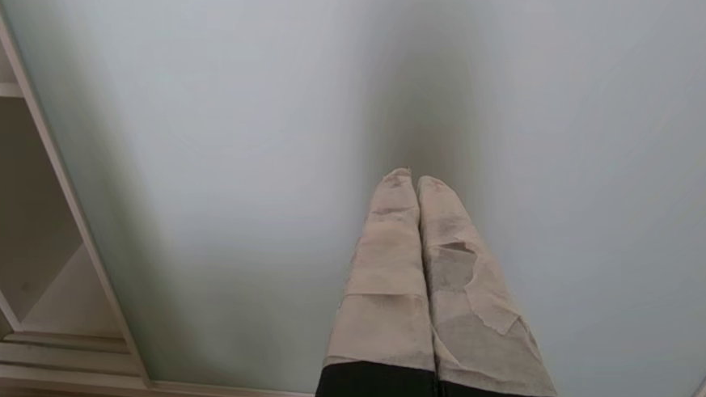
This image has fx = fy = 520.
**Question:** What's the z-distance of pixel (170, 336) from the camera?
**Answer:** 74.1 centimeters.

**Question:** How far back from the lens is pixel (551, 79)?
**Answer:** 46.8 centimeters.

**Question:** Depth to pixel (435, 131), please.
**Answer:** 51.0 centimeters.

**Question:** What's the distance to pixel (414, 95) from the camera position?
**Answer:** 48.9 centimeters.

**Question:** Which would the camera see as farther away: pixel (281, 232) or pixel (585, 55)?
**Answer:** Pixel (281, 232).

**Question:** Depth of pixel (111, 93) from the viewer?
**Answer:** 51.1 centimeters.

